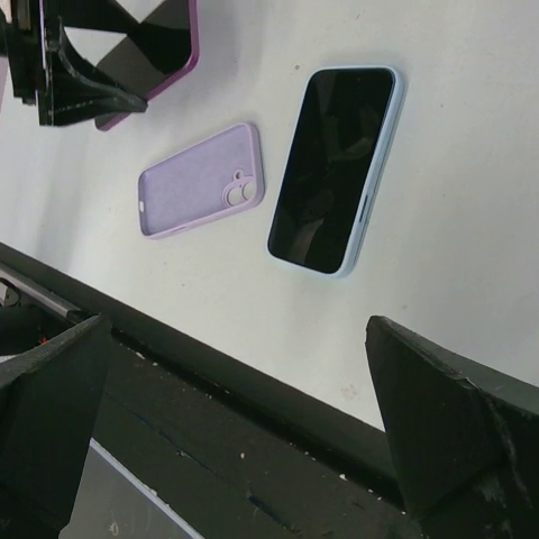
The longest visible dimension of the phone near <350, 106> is 14.7 centimetres.
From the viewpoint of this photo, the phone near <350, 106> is 30.6 centimetres away.
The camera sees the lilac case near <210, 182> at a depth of 40.2 centimetres.
